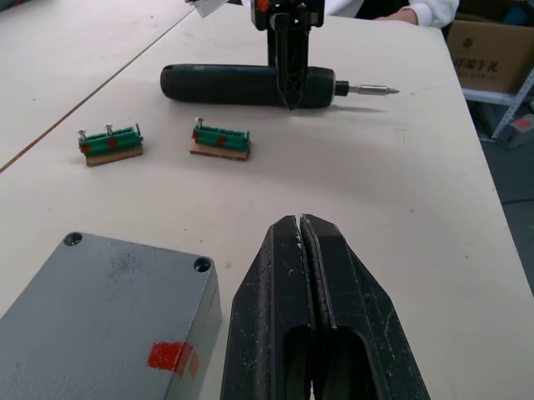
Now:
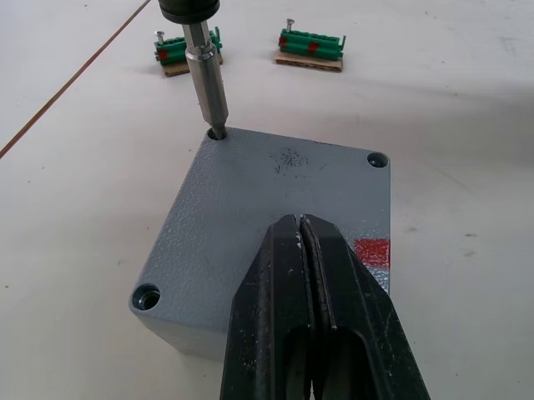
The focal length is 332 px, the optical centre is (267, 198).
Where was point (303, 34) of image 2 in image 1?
[213, 130]
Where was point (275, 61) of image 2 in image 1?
[189, 152]
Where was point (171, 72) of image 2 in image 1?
[93, 162]
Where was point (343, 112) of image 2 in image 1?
[238, 201]
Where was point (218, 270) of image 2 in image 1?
[24, 371]
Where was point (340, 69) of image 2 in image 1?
[245, 159]
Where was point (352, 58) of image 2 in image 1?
[257, 149]
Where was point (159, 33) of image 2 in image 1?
[81, 132]
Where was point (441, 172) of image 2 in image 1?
hidden
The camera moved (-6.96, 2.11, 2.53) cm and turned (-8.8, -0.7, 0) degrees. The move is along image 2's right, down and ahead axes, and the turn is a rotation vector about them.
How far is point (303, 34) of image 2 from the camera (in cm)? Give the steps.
Same point in image 1: (213, 130)
Lens distortion: small
With the camera's turn undone = (213, 130) rotated by (8.8, 0.7, 0) degrees = (215, 75)
Shift in x = 215 − 303 = -88 px
Pixels from centre = 215 − 267 = -52 px
Depth = (focal length × move right − pixels from centre × move ahead) / shift = (332 × (-6.96) − (-52) × 2.53) / (-88) = (-2310.72 − (-131.56)) / (-88) = -2179.16 / (-88) = 24.8 cm
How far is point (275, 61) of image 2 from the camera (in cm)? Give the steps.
Same point in image 1: (189, 152)
Lens distortion: small
With the camera's turn undone = (189, 152) rotated by (8.8, 0.7, 0) degrees = (191, 99)
Shift in x = 191 − 275 = -84 px
Pixels from centre = 191 − 267 = -76 px
Depth = (focal length × move right − pixels from centre × move ahead) / shift = (332 × (-6.96) − (-76) × 2.53) / (-84) = (-2310.72 − (-192.28)) / (-84) = -2118.44 / (-84) = 25.2 cm
